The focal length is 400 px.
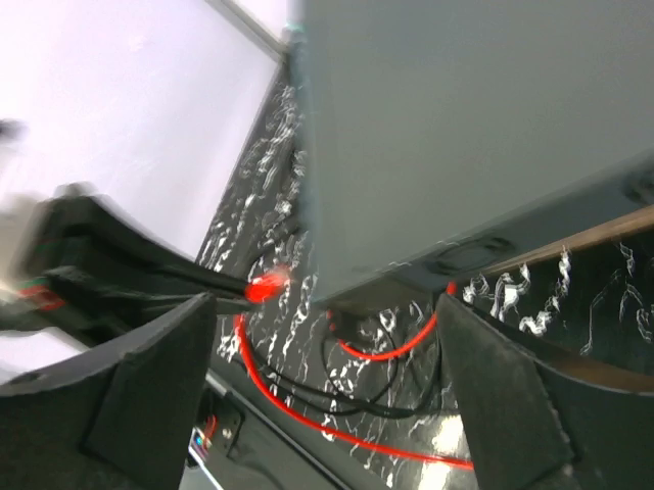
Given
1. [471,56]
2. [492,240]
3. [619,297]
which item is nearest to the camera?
[492,240]

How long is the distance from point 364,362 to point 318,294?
1.177 ft

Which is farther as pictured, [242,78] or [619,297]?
[242,78]

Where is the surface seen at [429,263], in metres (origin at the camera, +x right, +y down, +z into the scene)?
(0.044, 0.006, 0.179)

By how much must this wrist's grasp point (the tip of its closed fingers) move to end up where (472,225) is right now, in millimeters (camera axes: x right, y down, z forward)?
(58, -29, 10)

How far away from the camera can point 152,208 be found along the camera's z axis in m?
0.874

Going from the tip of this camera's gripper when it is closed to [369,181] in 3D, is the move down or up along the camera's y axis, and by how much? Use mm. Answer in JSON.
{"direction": "up", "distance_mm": 55}

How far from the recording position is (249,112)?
98.0 centimetres

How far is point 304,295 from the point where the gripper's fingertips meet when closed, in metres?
0.506

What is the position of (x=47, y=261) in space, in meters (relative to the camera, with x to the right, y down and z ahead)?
(-0.141, 0.006, 0.197)

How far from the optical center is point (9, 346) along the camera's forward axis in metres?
0.744

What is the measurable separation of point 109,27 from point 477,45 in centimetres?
81.3

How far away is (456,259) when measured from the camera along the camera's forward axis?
0.177 meters

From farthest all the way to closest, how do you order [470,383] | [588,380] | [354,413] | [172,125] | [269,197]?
[172,125] > [269,197] > [354,413] > [470,383] > [588,380]

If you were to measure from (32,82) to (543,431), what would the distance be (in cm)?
89.6

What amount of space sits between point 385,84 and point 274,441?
0.537 metres

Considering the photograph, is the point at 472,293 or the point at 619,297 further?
the point at 472,293

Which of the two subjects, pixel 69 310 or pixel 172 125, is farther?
pixel 172 125

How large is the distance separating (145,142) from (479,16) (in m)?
0.799

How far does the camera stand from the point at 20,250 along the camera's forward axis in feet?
0.640

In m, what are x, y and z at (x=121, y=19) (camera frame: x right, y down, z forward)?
(-0.403, -0.441, 0.759)

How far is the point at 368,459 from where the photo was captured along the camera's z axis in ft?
1.597

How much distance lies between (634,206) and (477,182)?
2.23 inches

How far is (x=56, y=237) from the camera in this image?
0.675ft

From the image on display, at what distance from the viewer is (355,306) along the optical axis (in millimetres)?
210

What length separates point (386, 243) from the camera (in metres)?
0.186

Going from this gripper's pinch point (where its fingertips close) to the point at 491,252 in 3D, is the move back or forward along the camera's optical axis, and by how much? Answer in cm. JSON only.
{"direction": "forward", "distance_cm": 2.4}
